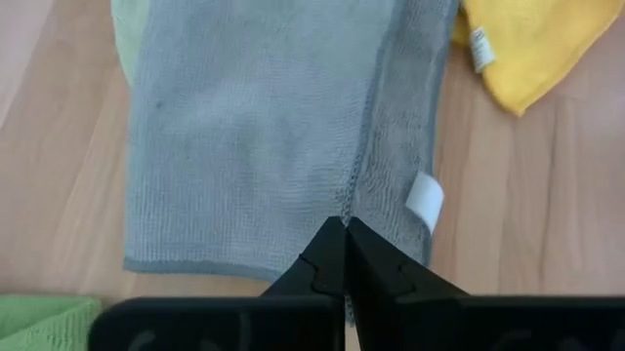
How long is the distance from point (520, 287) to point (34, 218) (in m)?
0.261

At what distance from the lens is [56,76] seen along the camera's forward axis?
0.578 ft

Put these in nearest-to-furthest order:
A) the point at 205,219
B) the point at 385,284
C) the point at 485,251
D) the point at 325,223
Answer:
the point at 385,284 → the point at 325,223 → the point at 205,219 → the point at 485,251

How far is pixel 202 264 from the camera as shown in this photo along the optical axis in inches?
5.58

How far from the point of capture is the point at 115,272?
0.160 m

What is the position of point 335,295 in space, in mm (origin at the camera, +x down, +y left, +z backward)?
(22, -4, -58)

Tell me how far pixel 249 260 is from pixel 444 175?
11.6 centimetres

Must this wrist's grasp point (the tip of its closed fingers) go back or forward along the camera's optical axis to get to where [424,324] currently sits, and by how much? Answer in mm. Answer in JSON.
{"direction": "back", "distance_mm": 63}

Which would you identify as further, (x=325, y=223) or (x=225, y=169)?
(x=225, y=169)

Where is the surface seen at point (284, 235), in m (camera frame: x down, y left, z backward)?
(0.026, 0.014, -0.145)

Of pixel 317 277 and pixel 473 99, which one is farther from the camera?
pixel 473 99

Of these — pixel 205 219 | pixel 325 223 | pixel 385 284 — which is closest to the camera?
pixel 385 284

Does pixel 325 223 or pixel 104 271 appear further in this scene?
pixel 104 271

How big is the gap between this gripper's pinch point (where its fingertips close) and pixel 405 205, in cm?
6.1

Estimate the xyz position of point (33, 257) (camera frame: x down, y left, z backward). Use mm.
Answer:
(41, 143, -159)

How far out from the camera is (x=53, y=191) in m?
0.165

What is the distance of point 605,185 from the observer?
184mm

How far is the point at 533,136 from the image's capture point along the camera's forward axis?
18.6 cm

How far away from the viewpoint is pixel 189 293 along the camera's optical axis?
16.1cm

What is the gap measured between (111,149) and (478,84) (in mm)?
215

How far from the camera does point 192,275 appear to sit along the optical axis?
0.532ft

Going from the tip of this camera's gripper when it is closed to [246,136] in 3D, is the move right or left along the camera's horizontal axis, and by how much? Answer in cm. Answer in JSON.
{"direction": "left", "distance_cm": 4.3}

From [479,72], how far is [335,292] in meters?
0.184

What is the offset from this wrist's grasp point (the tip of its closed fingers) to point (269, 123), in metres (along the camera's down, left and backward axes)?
(-0.046, 0.032, -0.044)

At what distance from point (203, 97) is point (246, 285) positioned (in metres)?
0.097

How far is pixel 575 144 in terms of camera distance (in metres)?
0.187

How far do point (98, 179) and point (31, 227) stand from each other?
4.0 centimetres
